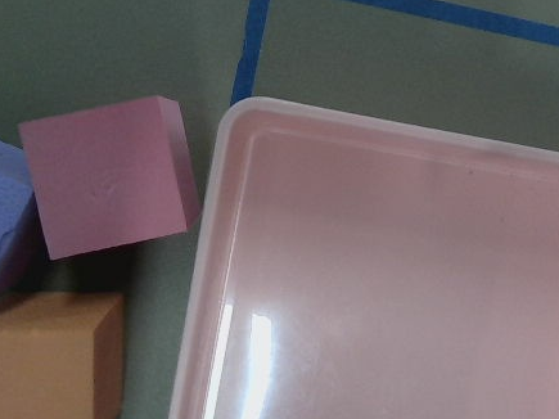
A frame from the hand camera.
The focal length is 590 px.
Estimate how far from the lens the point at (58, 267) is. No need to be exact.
32 centimeters.

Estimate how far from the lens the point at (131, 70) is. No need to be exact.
31 centimeters.

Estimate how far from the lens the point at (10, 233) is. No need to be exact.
26 centimeters.

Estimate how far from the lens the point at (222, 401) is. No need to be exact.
33 centimeters.

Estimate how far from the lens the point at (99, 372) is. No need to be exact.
28 centimeters.

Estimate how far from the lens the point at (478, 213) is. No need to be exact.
32 centimeters.

